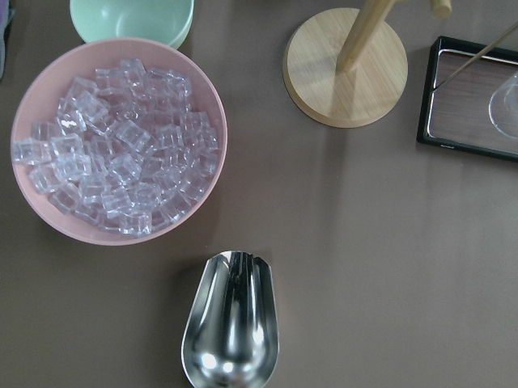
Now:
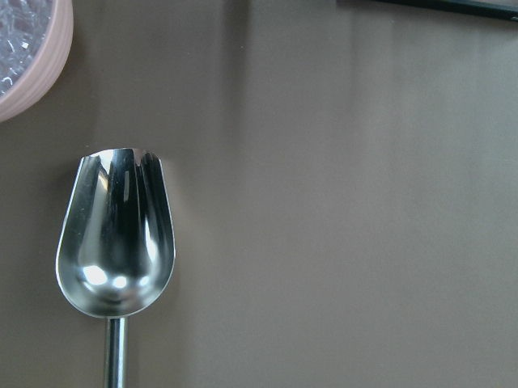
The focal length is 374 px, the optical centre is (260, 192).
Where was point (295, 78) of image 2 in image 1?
[380, 204]
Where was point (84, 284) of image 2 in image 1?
[201, 369]
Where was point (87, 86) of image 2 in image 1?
[213, 198]
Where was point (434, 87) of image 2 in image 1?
[495, 221]
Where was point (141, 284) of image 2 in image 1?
[245, 370]
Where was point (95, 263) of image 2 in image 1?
[209, 349]
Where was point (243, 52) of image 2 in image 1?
[339, 180]
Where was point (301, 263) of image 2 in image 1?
[377, 364]
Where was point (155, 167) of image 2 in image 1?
[264, 270]
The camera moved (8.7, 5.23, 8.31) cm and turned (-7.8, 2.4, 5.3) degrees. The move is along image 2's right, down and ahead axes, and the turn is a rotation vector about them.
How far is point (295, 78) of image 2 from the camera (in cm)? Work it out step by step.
Match in image 1: (380, 204)
Lens distortion: small
Corrected for the turn = (380, 204) rotated by (7.8, -2.4, -5.3) degrees = (362, 143)
Parallax in x = 362 − 295 = 67 px
Pixels from centre = 362 − 260 = 102 px
Depth = (focal length × move right − pixels from centre × move ahead) / parallax = (374 × 8.7 − 102 × 8.31) / 67 = (3253.8 − 847.62) / 67 = 2406.18 / 67 = 35.9 cm
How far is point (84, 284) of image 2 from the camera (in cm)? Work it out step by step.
Match in image 1: (201, 369)
Lens distortion: small
Corrected for the turn = (201, 369) rotated by (7.8, -2.4, -5.3) degrees = (202, 316)
Parallax in x = 202 − 84 = 118 px
Pixels from centre = 202 − 260 = -58 px
Depth = (focal length × move right − pixels from centre × move ahead) / parallax = (374 × 8.7 − (-58) × 8.31) / 118 = (3253.8 − (-481.98)) / 118 = 3735.78 / 118 = 31.7 cm
